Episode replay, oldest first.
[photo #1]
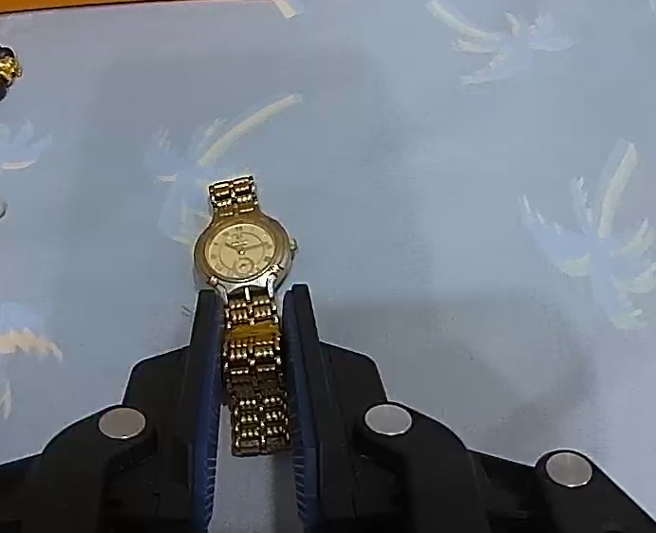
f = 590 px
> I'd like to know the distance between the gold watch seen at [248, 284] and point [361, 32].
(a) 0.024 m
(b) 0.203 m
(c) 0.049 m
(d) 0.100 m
d
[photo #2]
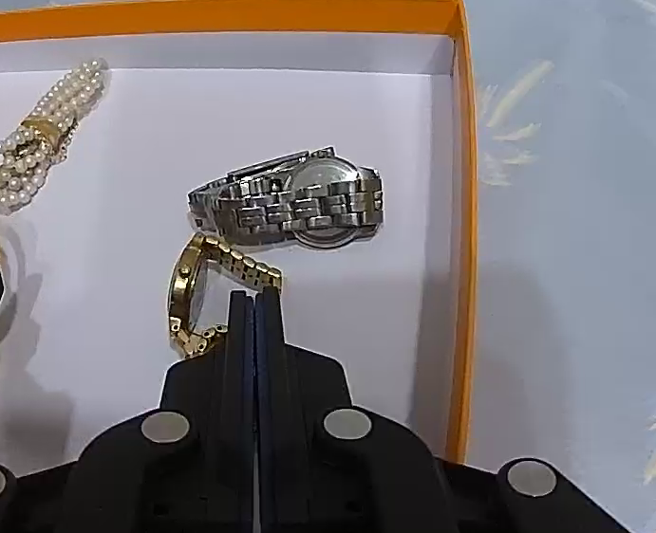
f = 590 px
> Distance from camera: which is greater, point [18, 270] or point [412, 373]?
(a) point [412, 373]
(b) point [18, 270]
b
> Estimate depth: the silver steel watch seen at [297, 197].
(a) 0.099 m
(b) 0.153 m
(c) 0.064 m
b
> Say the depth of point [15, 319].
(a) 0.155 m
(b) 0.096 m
a
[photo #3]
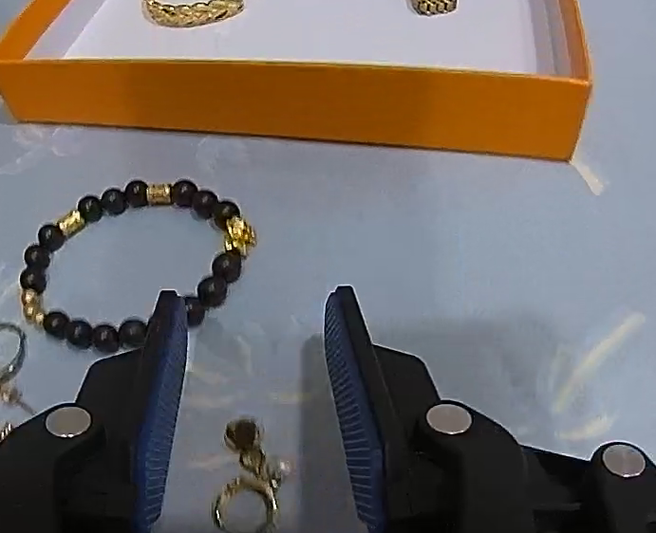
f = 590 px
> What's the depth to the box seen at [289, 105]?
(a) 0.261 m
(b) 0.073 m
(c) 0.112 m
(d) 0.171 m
d
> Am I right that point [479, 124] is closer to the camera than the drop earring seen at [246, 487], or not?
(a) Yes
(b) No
b
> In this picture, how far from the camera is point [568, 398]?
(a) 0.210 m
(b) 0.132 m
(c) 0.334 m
b
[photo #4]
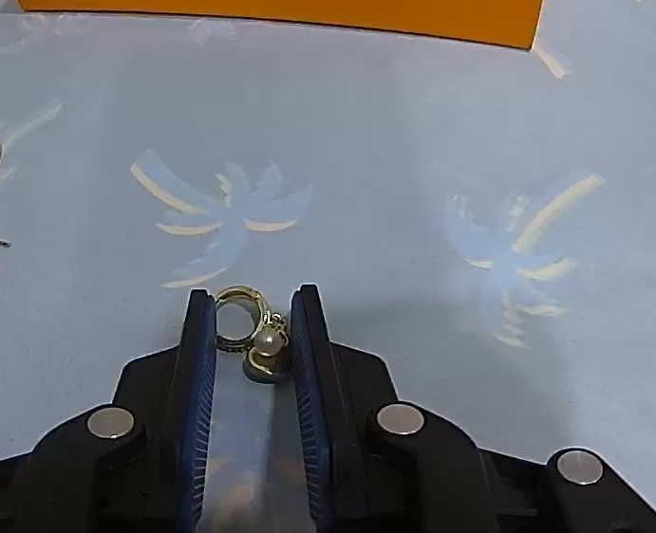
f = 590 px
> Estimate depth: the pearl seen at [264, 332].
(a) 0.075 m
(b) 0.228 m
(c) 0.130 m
c
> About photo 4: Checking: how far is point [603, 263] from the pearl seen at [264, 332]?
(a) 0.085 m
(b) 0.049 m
a
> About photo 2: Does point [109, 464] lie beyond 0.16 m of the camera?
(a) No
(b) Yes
a
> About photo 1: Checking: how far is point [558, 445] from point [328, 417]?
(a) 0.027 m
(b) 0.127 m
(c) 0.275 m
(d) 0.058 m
d
